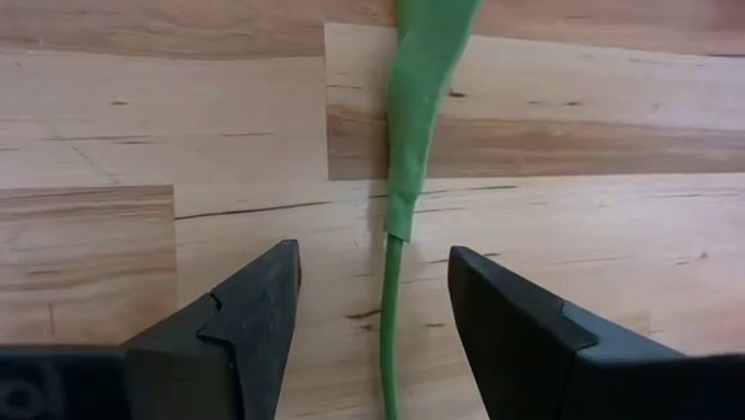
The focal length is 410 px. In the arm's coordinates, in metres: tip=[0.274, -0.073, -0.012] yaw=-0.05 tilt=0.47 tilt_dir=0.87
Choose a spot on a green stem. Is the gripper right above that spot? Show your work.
Green stem: pixel (392, 331)
Going straight down, the gripper lands at: (378, 265)
Gap right in the picture ~ 0.001 m
Gap up in the picture ~ -0.015 m
Picture right, in the arm's axes = (cos(yaw), sin(yaw)) = (cos(-0.05), sin(-0.05)) = (0.999, -0.050)
Picture up, in the arm's axes = (-sin(yaw), cos(yaw)) = (0.050, 0.999)
Move = gap right * picture right + gap up * picture up = 0.001 * (0.999, -0.050) + (-0.015) * (0.050, 0.999) = (0.000, -0.015) m
Goal = tip + move = (0.274, -0.073) + (0.000, -0.015) = (0.274, -0.088) m
Distance to move = sqrt(0.000**2 + (-0.015)**2) = 0.015 m
Lined up (within 0.02 m)? 0.015 < 0.02, so yes
